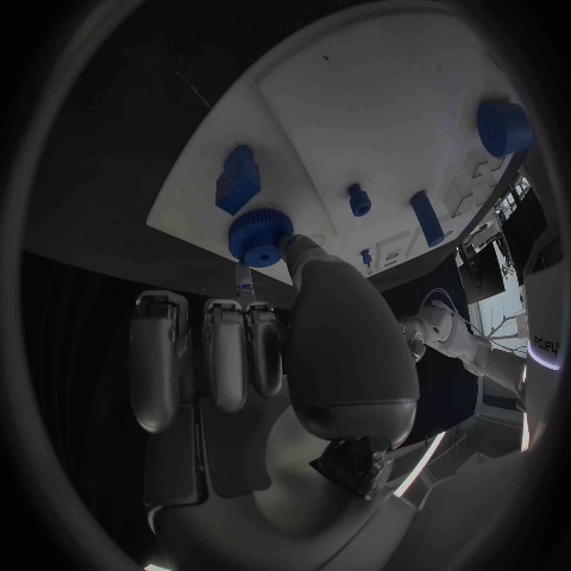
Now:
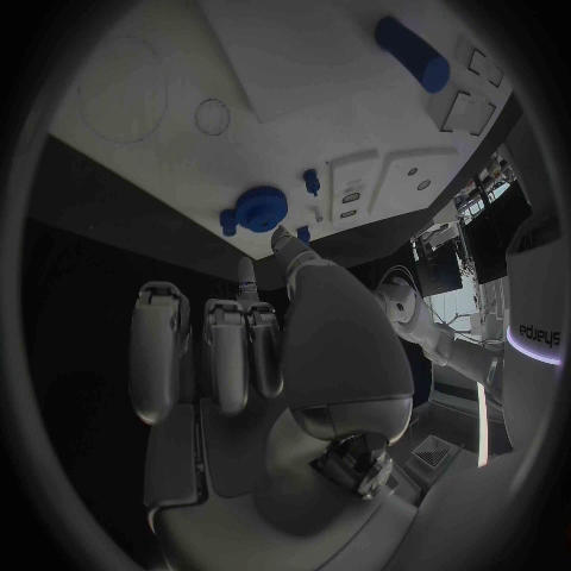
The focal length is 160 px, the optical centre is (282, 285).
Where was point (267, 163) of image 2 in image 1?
[339, 253]
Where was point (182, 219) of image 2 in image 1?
[274, 281]
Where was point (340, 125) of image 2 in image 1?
[385, 229]
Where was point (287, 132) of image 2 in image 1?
[354, 239]
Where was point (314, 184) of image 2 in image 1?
[368, 260]
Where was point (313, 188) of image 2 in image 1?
[367, 263]
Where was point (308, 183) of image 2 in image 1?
[364, 260]
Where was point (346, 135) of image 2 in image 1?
[389, 231]
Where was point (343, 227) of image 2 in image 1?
[386, 268]
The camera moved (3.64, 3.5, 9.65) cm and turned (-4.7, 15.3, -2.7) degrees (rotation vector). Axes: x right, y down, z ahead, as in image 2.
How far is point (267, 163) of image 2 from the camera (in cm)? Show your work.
Match in image 1: (339, 253)
Lens distortion: too large to triangulate
Depth ≈ 12.5 cm
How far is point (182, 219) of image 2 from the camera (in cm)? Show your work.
Match in image 1: (274, 281)
Lens distortion: too large to triangulate
Depth ≈ 16.6 cm
